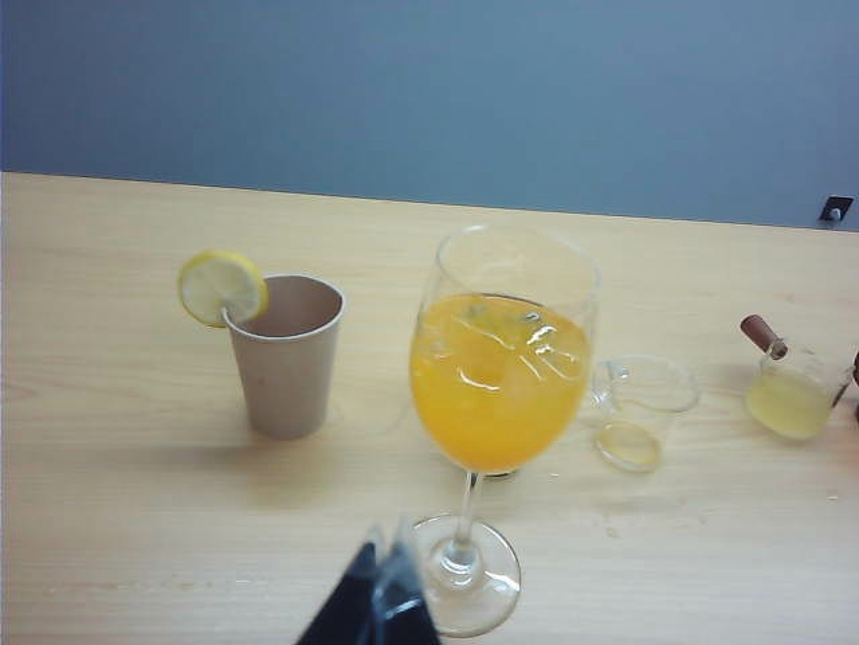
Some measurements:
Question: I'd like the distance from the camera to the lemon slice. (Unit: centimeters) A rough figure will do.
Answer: roughly 38 centimetres

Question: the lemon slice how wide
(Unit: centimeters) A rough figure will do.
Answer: roughly 5 centimetres

